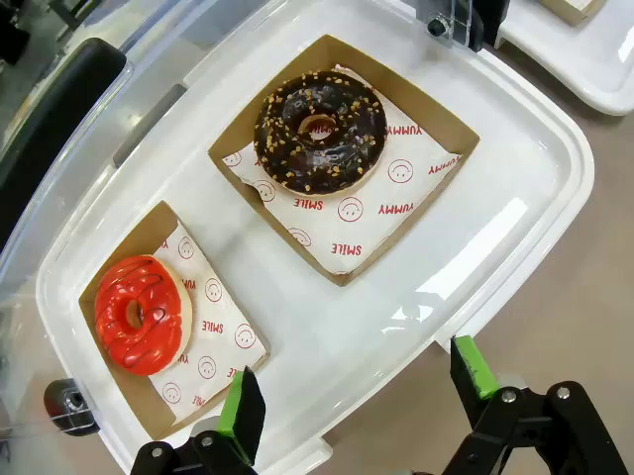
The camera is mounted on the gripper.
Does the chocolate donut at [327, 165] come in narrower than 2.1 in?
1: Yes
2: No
2: No
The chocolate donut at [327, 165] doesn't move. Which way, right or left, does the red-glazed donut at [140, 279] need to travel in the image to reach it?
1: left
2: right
2: right
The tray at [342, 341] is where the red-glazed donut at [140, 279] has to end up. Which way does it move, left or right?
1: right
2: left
1: right
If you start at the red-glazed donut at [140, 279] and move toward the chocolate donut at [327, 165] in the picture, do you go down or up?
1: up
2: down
1: up
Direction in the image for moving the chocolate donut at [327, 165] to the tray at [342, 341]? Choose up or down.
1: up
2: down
2: down
